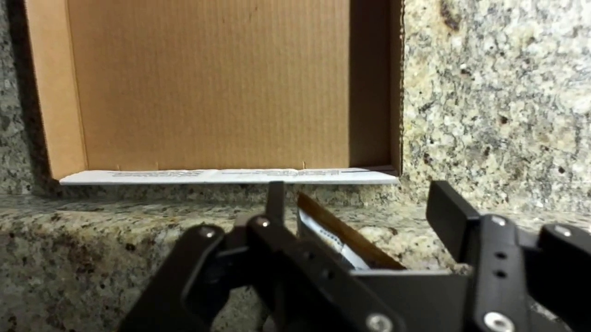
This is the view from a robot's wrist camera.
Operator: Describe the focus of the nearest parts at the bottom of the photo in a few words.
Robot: Slightly blurred
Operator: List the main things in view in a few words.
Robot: Cardboard box, black gripper, small brown-and-white item, speckled counter
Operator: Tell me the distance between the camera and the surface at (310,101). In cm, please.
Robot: about 31.4 centimetres
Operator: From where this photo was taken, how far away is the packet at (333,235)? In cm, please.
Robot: about 18.0 centimetres
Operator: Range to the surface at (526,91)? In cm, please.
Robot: about 28.9 centimetres
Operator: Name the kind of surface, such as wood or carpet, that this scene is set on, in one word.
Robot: Granite
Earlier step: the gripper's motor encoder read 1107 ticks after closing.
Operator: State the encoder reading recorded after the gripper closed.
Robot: 1107 ticks
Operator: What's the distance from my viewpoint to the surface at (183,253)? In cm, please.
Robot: about 10.2 centimetres
